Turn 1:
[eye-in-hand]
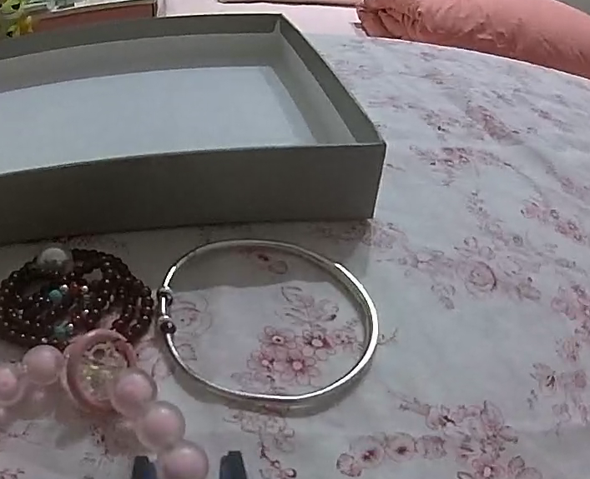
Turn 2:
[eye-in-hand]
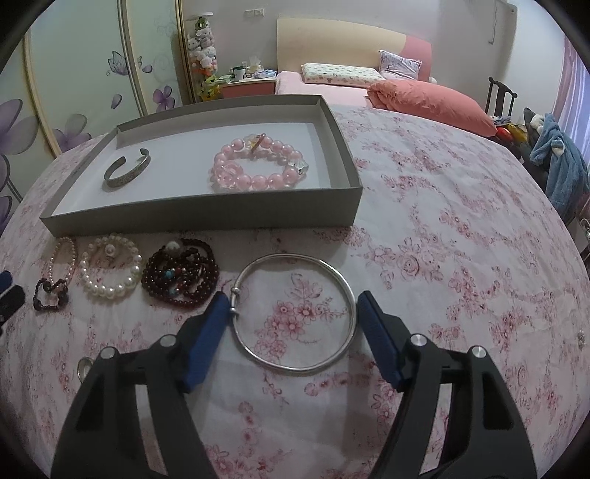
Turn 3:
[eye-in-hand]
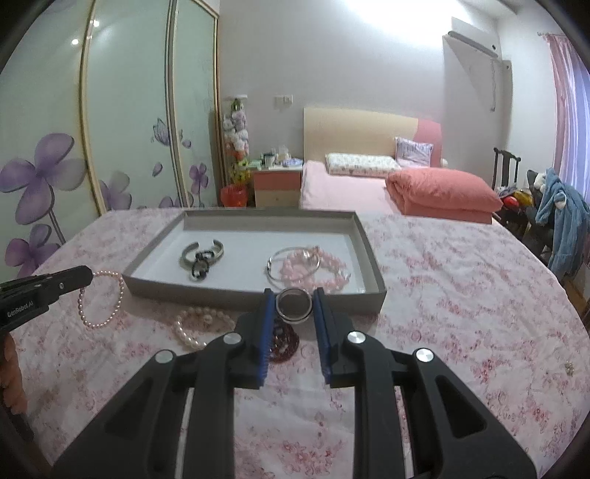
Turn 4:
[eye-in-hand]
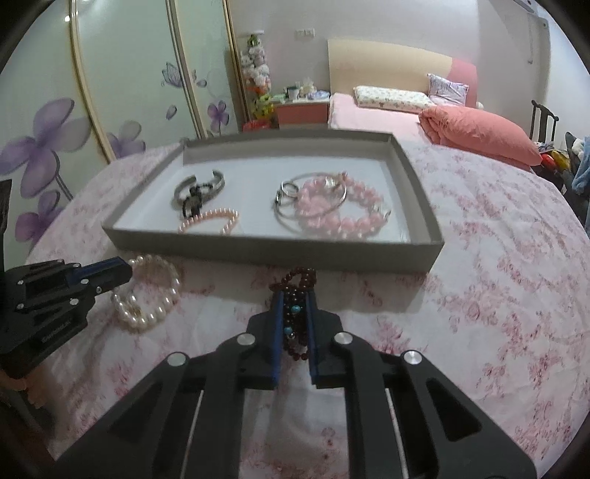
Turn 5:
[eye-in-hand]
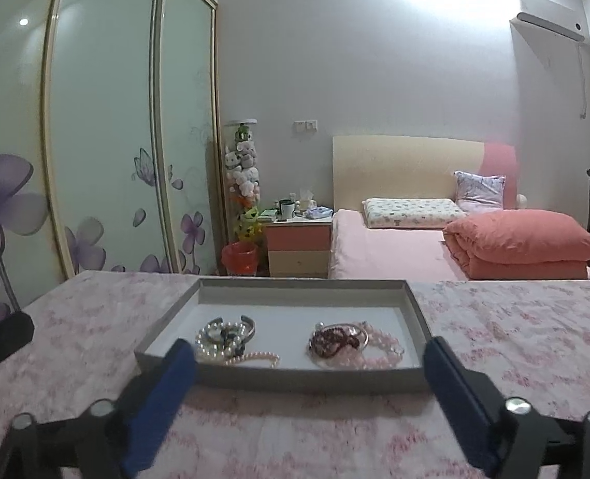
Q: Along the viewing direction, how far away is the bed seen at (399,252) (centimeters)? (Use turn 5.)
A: 151.4 cm.
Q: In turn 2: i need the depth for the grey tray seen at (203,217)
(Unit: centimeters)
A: 14.1 cm.
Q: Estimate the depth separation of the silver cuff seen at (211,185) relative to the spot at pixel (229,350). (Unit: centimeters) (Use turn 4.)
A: 19.0 cm.
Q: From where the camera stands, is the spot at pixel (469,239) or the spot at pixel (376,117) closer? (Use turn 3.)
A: The spot at pixel (469,239).
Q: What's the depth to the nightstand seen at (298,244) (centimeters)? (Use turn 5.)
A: 217.9 cm.
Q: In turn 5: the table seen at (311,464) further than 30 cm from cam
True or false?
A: False.
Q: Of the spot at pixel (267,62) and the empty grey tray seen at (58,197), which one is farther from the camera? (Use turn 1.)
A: The spot at pixel (267,62).
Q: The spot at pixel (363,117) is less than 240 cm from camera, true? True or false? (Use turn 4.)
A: True.
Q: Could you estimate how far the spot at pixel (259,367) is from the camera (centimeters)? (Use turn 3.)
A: 6.4 cm.
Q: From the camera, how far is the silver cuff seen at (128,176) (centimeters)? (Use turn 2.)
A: 19.2 cm.
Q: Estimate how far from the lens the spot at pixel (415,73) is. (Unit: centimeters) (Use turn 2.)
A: 145.8 cm.
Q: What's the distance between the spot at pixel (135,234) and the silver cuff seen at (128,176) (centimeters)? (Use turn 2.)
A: 9.4 cm.
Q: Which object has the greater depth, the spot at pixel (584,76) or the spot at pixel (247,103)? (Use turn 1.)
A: The spot at pixel (584,76).
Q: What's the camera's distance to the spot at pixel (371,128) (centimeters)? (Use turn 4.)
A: 114.2 cm.
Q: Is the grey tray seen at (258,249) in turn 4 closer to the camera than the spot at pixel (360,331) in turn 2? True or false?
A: False.
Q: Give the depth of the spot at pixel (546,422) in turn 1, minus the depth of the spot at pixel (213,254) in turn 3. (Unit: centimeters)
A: -18.8 cm.
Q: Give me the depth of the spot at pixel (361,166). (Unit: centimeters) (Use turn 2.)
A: 20.6 cm.
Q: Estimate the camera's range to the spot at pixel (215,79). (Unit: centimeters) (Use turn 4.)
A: 143.5 cm.
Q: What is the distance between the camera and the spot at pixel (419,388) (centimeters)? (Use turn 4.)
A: 5.0 cm.
